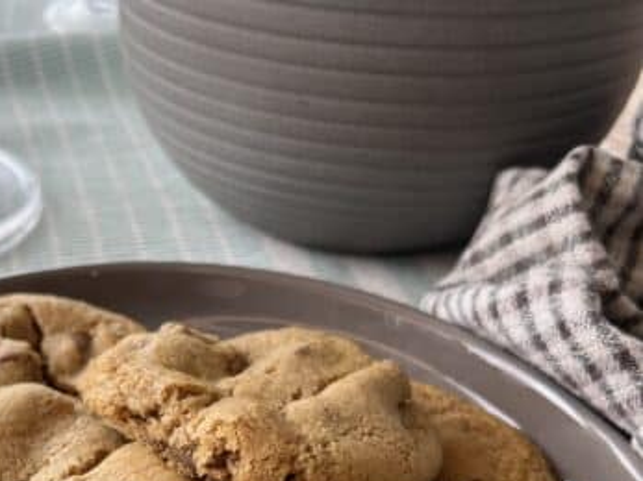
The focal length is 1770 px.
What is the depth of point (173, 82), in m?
0.504
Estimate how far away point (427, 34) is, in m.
0.457
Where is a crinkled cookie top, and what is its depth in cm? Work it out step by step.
Position in the image: (267, 413)
Edges: (82, 376), (438, 450)
Size in pixels = sqrt((438 - 82)^2 + (450 - 376)^2) = 364 px
Actual size: about 7.6 cm
Depth = focal length * actual size / size in pixels = 1770 * 7.6 / 364 = 37.0 cm
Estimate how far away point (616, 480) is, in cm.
40.3
